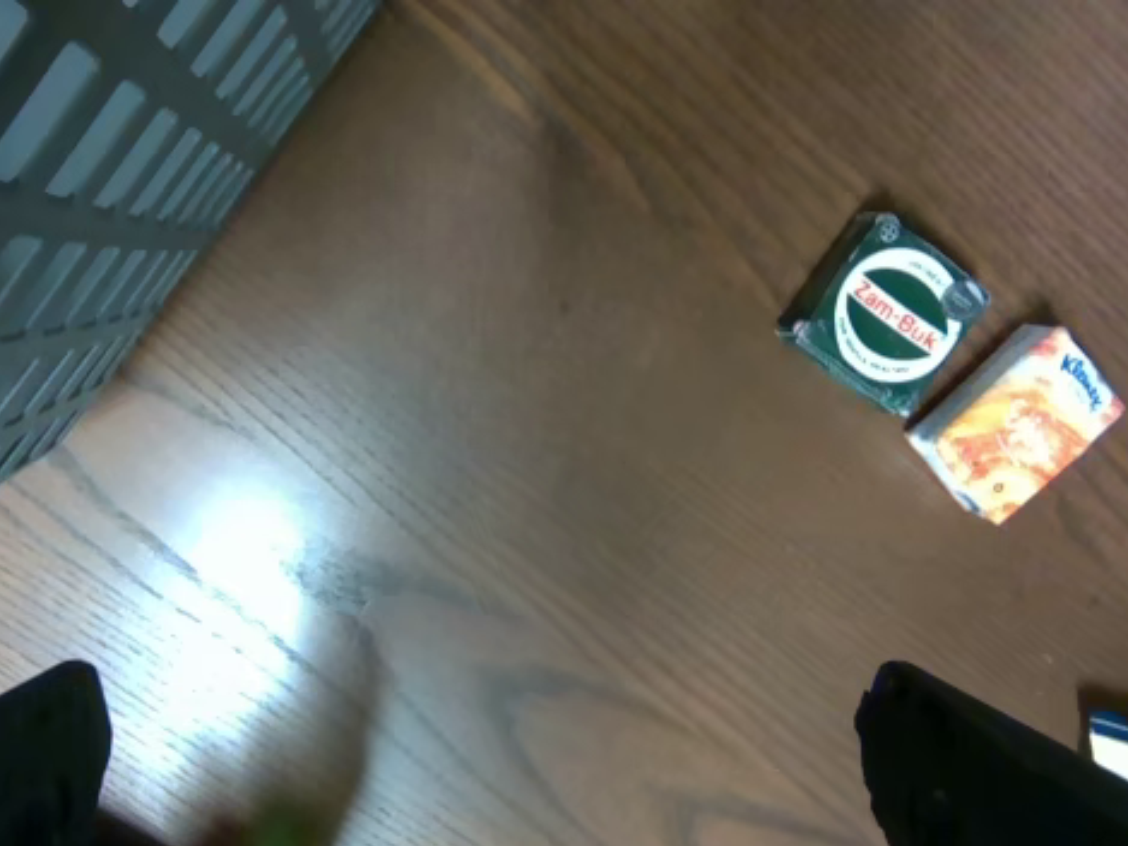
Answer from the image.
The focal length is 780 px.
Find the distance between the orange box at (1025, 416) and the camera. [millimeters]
329
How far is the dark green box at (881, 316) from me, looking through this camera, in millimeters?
327
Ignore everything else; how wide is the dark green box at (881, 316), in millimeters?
66
